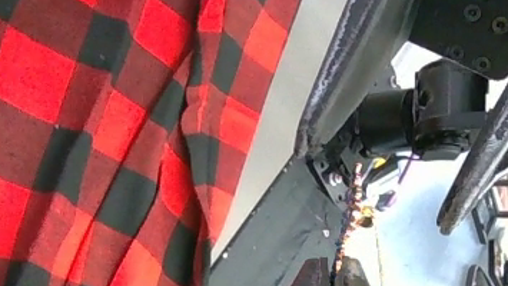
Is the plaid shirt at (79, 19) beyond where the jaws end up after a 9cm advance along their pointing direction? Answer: yes
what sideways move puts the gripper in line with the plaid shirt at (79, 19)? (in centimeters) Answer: left: 15.1cm
